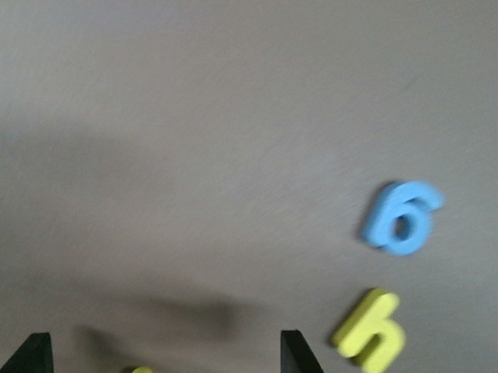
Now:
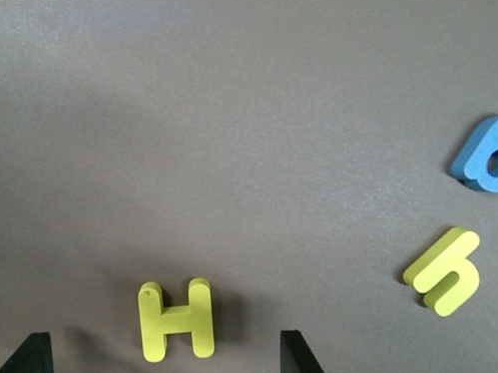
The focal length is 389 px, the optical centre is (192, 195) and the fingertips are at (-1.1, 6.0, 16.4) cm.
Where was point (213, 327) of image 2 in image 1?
out of view
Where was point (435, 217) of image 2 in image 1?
[353, 280]
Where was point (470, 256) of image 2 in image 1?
[392, 316]
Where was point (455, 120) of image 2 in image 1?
[358, 190]
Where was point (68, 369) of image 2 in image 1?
out of view
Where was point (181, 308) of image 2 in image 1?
out of view
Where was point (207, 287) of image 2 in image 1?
out of view
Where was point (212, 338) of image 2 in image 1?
out of view
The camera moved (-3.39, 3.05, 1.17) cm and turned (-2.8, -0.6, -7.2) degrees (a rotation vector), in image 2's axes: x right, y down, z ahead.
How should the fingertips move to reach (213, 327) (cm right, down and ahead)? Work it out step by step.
Same point in image 1: out of view, so can't triangulate
Depth ≈ 16.9 cm
Right of the camera = (x - centre x) × depth / focal length = (213 - 192) × 16.9 / 389 = 0.9 cm
Down from the camera = (y - centre y) × depth / focal length = (327 - 195) × 16.9 / 389 = 5.7 cm
From the fingertips = (right, down, depth) - fingertips = (0.9, 5.7, 16.9) - (-1.1, 6.0, 16.4) = (2.0, -0.3, 0.5) cm
If I closed now, would that point be between the fingertips? maybe
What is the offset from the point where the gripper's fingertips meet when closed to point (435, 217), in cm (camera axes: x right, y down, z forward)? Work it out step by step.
Same point in image 1: (353, 280)
Lens distortion: small
With the camera's turn undone = (353, 280) rotated by (2.8, 0.6, 7.2) degrees = (345, 280)
Disparity in x = 345 - 435 = -90 px
Pixels from centre = 345 - 192 = 153 px
Depth = (focal length × move right - pixels from centre × move ahead) / disparity = (389 × (-3.39) - 153 × 1.17) / (-90) = (-1318.71 - 179.01) / (-90) = -1497.72 / (-90) = 16.6 cm
Right of the camera = (x - centre x) × depth / focal length = (435 - 192) × 16.6 / 389 = 10.4 cm
Down from the camera = (y - centre y) × depth / focal length = (217 - 195) × 16.6 / 389 = 0.9 cm
From the fingertips = (right, down, depth) - fingertips = (10.4, 0.9, 16.6) - (-1.1, 6.0, 16.4) = (11.5, -5.1, 0.2) cm
If I closed now, would that point be between the fingertips? no
